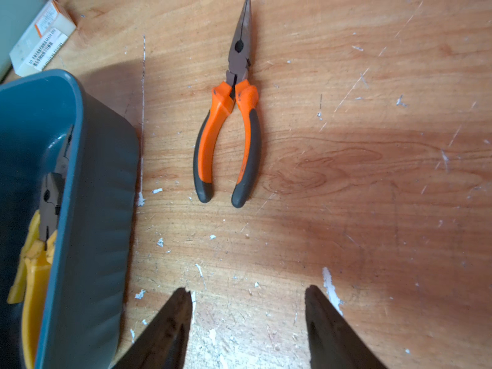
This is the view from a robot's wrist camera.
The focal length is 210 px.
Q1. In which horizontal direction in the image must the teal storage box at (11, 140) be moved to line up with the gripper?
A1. right

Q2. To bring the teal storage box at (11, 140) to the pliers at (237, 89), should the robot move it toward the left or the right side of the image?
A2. right

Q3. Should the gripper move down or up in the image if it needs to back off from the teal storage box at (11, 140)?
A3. down

